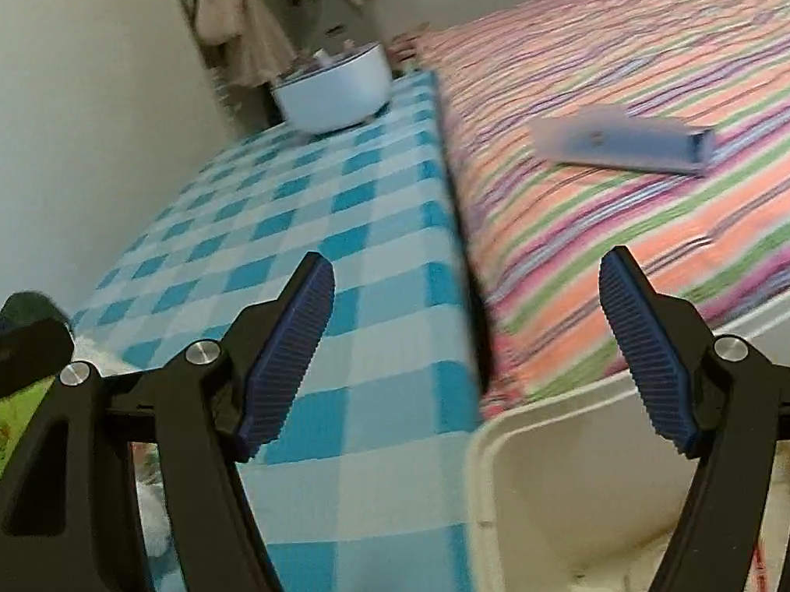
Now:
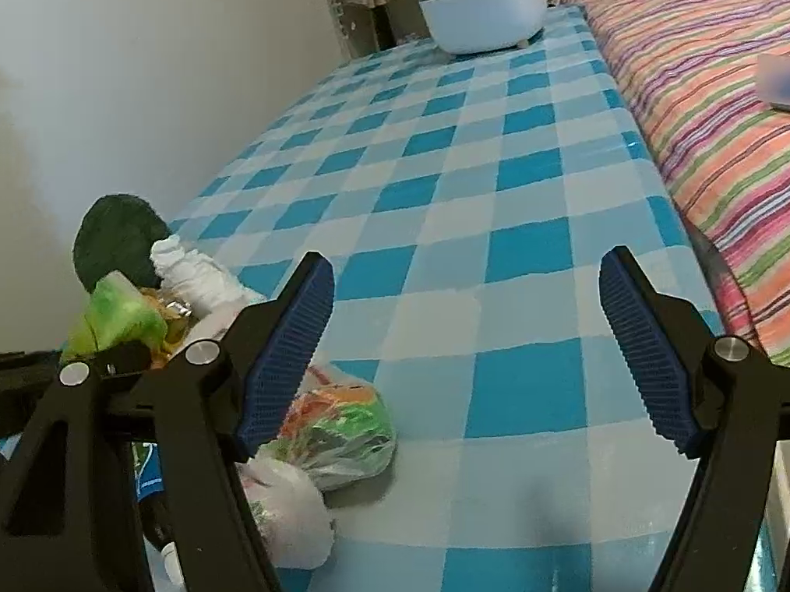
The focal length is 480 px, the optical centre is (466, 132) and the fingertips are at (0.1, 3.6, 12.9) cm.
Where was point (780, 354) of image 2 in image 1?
[538, 393]
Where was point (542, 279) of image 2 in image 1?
[331, 341]
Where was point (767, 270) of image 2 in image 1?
[528, 318]
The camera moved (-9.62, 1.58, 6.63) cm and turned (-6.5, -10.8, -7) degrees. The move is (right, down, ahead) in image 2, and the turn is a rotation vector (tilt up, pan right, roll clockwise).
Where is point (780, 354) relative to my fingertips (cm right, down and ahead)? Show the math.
Match in image 1: (538, 393)
Lens distortion: too large to triangulate
Depth by eye ≈ 19.8 cm
Right of the camera ≈ 17.0 cm
Down from the camera ≈ 12.0 cm
Offset = (right, down, depth) - fingertips = (17.0, 12.0, 19.8) - (0.1, 3.6, 12.9) = (16.9, 8.4, 6.9) cm
Would the fingertips close on that exact spot? no
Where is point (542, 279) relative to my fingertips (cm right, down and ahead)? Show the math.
Match in image 1: (331, 341)
Lens distortion: too large to triangulate
Depth by eye ≈ 27.6 cm
Right of the camera ≈ 4.6 cm
Down from the camera ≈ 8.8 cm
Offset = (right, down, depth) - fingertips = (4.6, 8.8, 27.6) - (0.1, 3.6, 12.9) = (4.5, 5.2, 14.7) cm
Would the fingertips close on that exact spot? no
